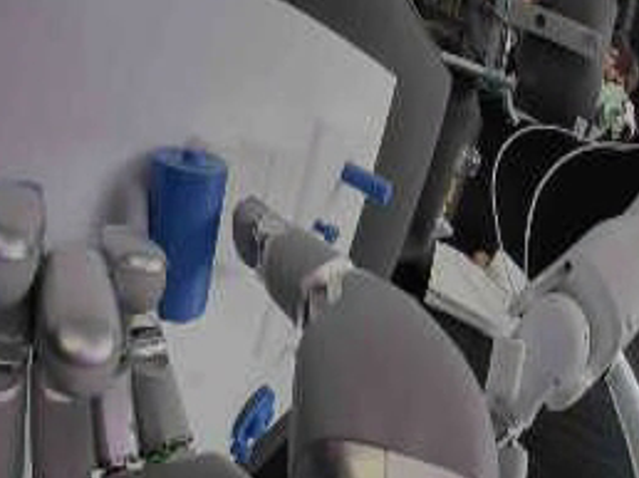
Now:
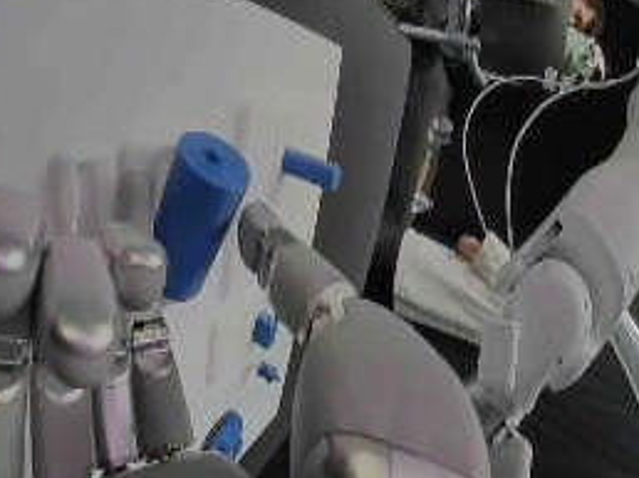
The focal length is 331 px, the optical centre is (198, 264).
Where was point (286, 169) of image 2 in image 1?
[344, 179]
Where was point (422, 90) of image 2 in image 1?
[456, 119]
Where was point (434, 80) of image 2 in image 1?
[468, 111]
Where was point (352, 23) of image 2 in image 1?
[406, 56]
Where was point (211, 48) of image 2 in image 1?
[305, 69]
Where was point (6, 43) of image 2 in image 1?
[172, 37]
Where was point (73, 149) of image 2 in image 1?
[204, 134]
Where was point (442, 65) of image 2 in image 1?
[477, 98]
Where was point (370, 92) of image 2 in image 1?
[412, 119]
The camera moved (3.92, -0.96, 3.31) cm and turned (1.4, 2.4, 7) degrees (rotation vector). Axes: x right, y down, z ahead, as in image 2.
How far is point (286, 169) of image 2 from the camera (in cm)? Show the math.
In image 1: (344, 179)
Lens distortion: too large to triangulate
Depth by eye ≈ 23.0 cm
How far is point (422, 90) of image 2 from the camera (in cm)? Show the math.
In image 1: (456, 119)
Lens distortion: too large to triangulate
Depth by eye ≈ 104.7 cm
